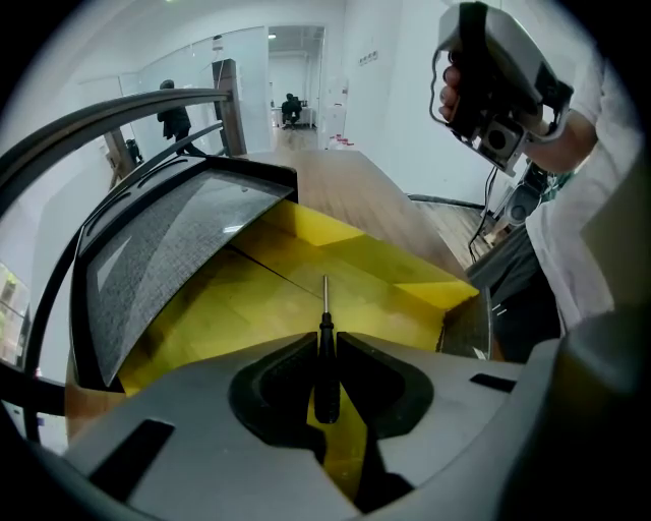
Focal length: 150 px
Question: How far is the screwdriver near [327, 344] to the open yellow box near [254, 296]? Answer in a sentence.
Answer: The distance is about 0.078 meters.

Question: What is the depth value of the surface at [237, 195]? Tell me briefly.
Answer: Roughly 0.123 meters from the viewpoint.

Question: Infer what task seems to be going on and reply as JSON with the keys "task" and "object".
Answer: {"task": "moving a screwdriver with a gripper over a yellow box or tray", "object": "screwdriver"}

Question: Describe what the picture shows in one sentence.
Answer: A gripper holds a black-handled screwdriver over a yellow box or tray on a wooden table in a white-walled room, while a person on the right holds up a handheld device and other people are in the background.

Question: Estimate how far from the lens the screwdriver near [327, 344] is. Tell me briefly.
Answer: 0.102 meters, roughly.

